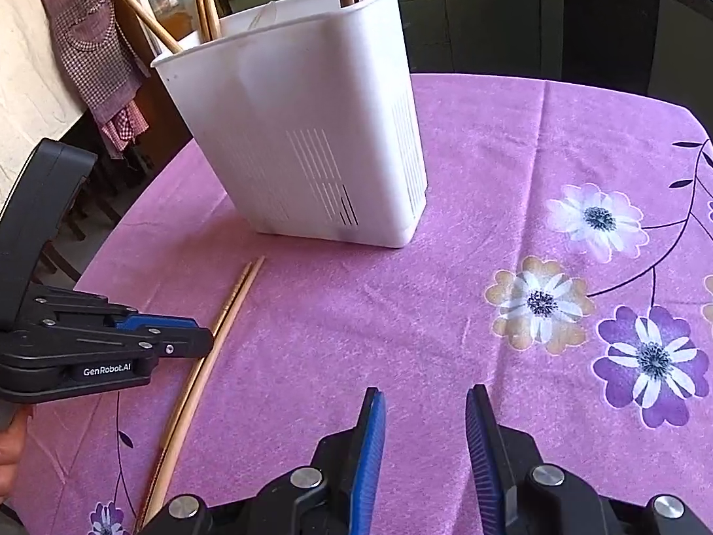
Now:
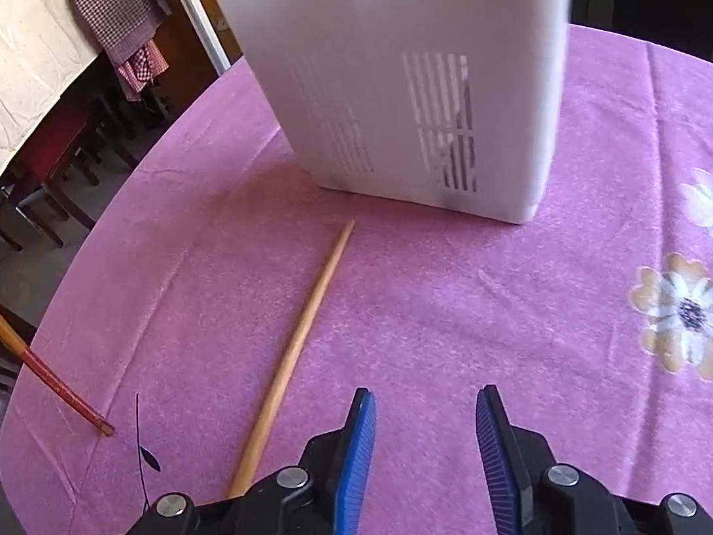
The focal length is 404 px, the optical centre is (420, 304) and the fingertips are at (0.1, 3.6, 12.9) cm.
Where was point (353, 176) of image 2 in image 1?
[277, 222]
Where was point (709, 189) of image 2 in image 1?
[576, 201]
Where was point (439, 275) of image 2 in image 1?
[335, 290]
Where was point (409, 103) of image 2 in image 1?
[299, 166]
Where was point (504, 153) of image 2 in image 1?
[368, 198]
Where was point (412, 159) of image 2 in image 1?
[312, 207]
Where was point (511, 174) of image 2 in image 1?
[378, 212]
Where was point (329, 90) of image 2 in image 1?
[248, 160]
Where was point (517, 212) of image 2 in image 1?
[394, 239]
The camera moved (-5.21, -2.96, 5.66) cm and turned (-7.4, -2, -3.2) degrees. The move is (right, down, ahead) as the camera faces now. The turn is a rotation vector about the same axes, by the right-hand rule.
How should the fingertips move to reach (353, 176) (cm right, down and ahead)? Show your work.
In image 1: (277, 222)
Lens distortion: too large to triangulate
Depth ≈ 20.8 cm
Right of the camera ≈ -3.6 cm
Down from the camera ≈ -6.9 cm
Offset = (right, down, depth) − fingertips = (-3.6, -6.9, 20.8) − (0.1, 3.6, 12.9) = (-3.7, -10.5, 7.9) cm
Is that point where the fingertips would close? no
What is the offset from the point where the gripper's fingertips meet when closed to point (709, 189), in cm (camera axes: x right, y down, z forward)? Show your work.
In image 1: (576, 201)
Lens distortion: too large to triangulate
Depth ≈ 19.2 cm
Right of the camera ≈ 17.6 cm
Down from the camera ≈ -7.0 cm
Offset = (right, down, depth) − fingertips = (17.6, -7.0, 19.2) − (0.1, 3.6, 12.9) = (17.5, -10.6, 6.3) cm
Is that point where the fingertips would close? no
